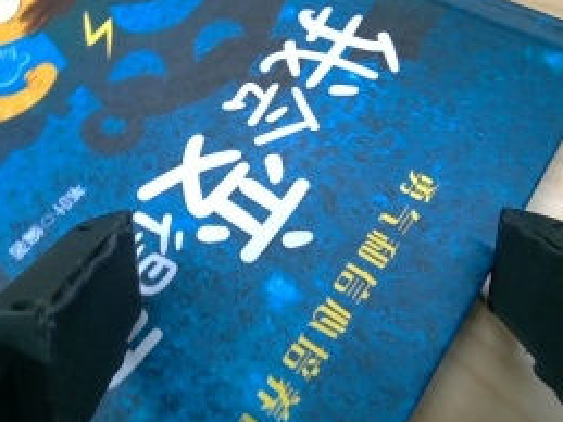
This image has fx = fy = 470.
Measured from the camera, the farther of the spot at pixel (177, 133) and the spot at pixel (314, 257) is the spot at pixel (177, 133).
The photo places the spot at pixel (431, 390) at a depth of 95 millimeters.
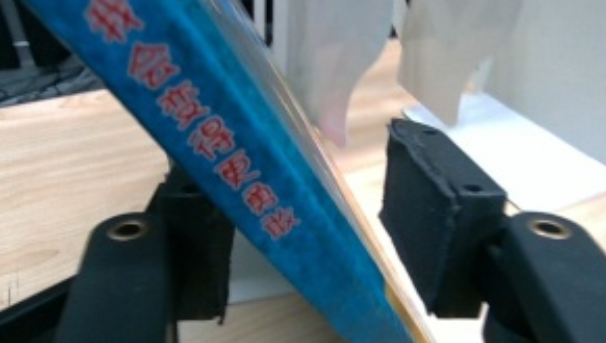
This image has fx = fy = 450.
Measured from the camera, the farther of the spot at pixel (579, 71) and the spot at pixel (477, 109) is the spot at pixel (477, 109).
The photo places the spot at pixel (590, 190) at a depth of 294 millimeters.
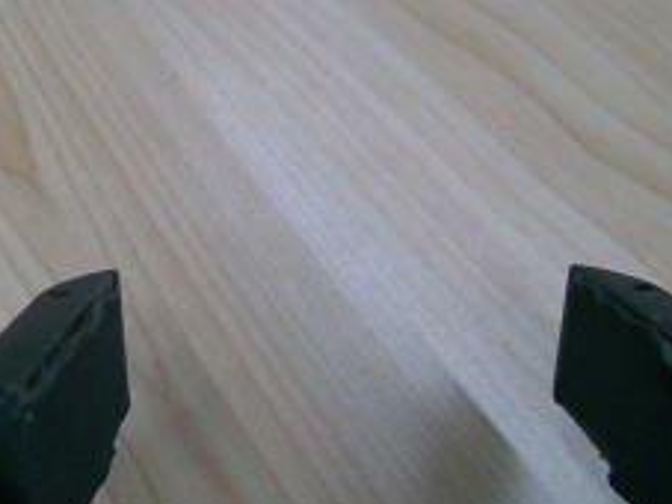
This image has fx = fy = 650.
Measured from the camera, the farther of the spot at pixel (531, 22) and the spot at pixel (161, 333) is the spot at pixel (531, 22).
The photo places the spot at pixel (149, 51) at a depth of 147 millimeters.
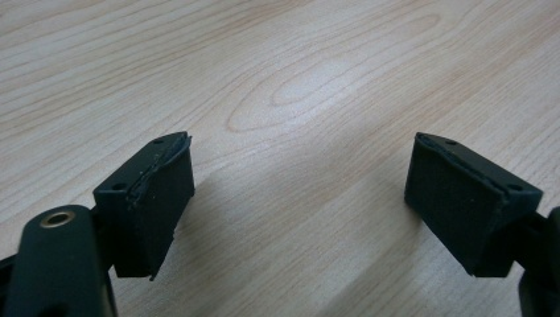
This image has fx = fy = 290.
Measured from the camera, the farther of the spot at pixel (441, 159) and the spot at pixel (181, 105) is the spot at pixel (181, 105).
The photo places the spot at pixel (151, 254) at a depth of 68 millimeters.
